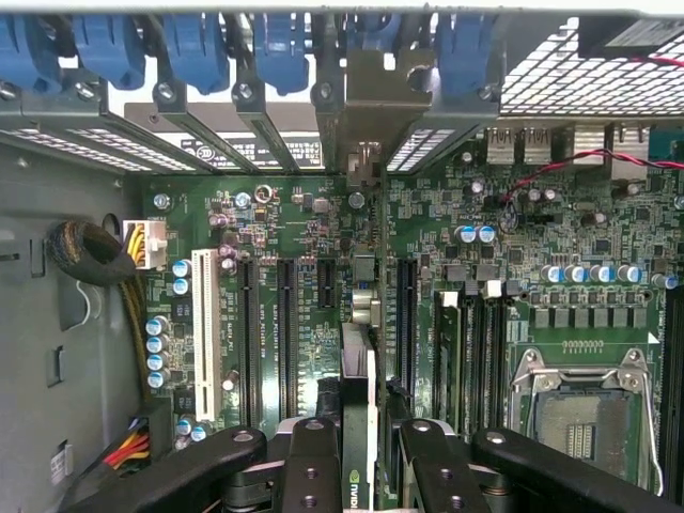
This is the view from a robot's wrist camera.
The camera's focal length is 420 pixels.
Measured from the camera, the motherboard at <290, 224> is 217 millimeters away.
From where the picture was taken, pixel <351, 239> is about 218 millimeters away.
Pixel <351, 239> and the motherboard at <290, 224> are 32 millimeters apart.
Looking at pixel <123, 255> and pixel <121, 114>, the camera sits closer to pixel <121, 114>.
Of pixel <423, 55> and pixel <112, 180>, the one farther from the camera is pixel <112, 180>.
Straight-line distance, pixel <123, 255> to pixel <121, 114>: 80 millimeters.
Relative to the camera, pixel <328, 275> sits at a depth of 212 millimeters.
